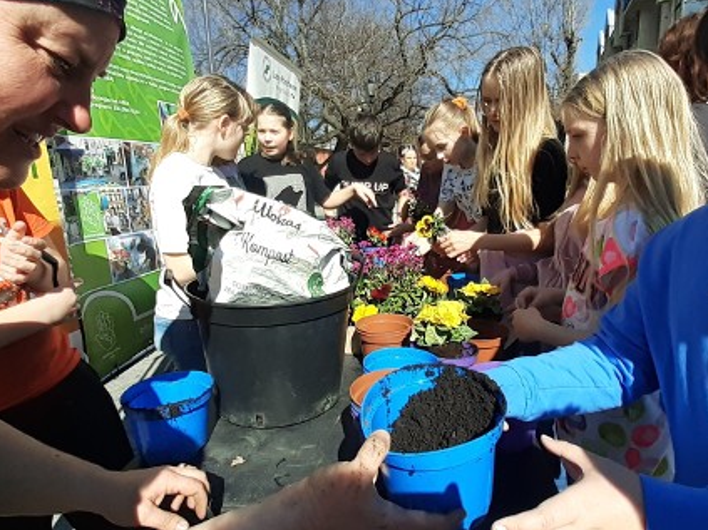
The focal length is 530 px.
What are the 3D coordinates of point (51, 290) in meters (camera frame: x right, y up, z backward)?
(-1.09, -0.09, -1.97)

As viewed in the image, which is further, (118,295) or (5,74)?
(118,295)

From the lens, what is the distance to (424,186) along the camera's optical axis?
516 centimetres

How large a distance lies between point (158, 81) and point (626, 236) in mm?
4869

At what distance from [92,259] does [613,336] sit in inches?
158

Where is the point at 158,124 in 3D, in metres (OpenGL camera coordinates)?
(-1.87, 1.35, -5.21)

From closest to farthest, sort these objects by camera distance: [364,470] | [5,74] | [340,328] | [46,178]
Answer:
[5,74] → [364,470] → [340,328] → [46,178]

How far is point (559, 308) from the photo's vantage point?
7.47 feet

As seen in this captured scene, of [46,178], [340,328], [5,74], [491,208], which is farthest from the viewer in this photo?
[46,178]

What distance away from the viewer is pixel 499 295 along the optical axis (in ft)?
8.79

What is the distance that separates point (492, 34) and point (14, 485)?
64.0ft

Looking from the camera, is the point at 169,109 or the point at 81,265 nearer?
the point at 81,265

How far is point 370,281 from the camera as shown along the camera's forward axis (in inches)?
119

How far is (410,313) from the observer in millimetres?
2700

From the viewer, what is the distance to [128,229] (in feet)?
15.5

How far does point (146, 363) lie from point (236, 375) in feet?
11.7

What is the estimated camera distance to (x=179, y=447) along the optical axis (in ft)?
4.96

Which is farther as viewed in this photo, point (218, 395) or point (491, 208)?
point (491, 208)

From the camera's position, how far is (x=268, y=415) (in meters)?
1.65

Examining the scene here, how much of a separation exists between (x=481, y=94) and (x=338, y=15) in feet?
52.0

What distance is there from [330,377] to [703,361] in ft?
3.39

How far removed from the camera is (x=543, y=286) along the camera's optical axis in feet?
8.19

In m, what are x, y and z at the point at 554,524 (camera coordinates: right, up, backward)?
(0.31, -0.40, -0.80)
